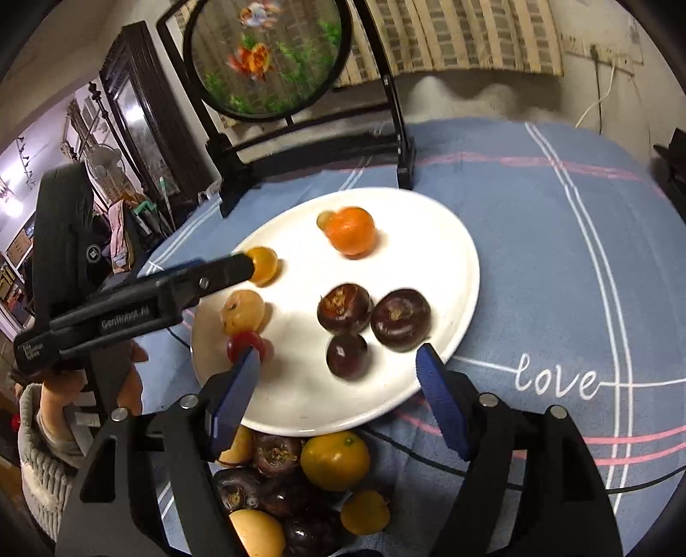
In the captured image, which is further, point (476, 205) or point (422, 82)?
point (422, 82)

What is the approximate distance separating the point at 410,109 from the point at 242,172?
0.717 meters

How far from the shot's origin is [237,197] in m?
0.482

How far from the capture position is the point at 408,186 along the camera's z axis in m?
0.318

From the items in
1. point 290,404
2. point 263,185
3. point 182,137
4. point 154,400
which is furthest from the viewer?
point 182,137

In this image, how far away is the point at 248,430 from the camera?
145mm

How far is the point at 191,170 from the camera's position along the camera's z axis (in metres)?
1.315

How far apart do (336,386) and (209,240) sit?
348 millimetres

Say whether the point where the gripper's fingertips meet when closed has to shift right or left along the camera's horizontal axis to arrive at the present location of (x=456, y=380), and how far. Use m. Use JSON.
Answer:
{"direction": "right", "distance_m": 0.041}

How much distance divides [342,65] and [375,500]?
45.1 cm

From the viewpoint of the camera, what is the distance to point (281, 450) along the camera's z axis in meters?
0.136

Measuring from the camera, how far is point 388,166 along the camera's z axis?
0.382 meters

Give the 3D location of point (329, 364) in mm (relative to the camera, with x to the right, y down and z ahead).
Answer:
(-6, 54, 163)

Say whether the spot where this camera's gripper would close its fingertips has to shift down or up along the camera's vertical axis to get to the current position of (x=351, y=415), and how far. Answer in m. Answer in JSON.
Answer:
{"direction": "down", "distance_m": 0.036}

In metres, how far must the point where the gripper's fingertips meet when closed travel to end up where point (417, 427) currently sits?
0.071

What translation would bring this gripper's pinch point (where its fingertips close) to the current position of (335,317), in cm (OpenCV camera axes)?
(-0.4, -1.0, 5.5)

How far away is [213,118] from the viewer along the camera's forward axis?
1.133 metres

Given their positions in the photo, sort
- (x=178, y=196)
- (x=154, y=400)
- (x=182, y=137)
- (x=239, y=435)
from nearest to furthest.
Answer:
(x=239, y=435), (x=154, y=400), (x=182, y=137), (x=178, y=196)

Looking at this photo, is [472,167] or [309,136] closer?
[472,167]

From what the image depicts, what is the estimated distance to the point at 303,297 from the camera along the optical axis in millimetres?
240

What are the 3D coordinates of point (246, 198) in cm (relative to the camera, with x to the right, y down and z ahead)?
(-17.8, -15.5, 46.5)

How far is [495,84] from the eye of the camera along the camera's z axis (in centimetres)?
60.6

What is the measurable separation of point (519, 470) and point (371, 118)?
1.091 m

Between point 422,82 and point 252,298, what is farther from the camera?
point 422,82

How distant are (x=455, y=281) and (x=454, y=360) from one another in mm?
56

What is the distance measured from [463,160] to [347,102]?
0.810m

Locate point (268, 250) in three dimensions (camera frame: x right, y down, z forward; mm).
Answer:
(-74, -30, 263)
